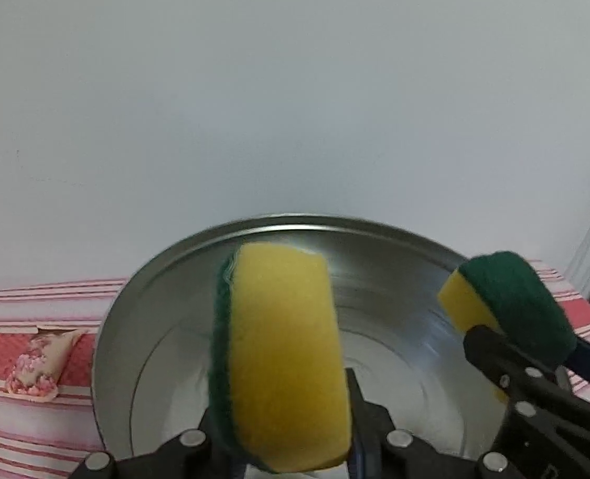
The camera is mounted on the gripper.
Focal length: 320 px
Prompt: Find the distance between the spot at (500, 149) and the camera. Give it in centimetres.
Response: Close to 31.2 centimetres.

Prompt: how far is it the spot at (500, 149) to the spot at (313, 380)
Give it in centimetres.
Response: Approximately 36.7 centimetres.

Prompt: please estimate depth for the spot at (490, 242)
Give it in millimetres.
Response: Roughly 383 millimetres from the viewpoint.

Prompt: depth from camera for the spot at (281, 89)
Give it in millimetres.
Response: It's about 239 millimetres away.

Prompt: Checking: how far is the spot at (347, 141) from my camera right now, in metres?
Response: About 0.273 metres.

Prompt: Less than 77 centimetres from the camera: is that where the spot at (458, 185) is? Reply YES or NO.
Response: YES

